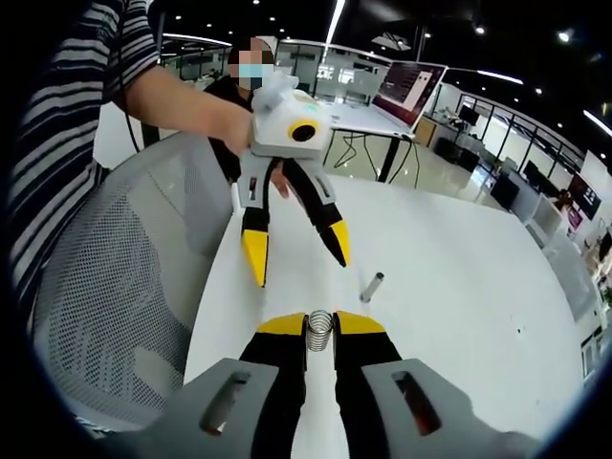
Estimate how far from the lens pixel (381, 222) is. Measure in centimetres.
About 41.1 cm

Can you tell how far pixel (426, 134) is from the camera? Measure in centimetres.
About 387.7 cm

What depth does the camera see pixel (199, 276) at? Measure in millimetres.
About 263 mm

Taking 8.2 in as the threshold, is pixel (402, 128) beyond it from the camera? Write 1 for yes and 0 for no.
1

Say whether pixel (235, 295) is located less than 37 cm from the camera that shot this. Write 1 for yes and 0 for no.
1

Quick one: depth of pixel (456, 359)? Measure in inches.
About 7.6 in

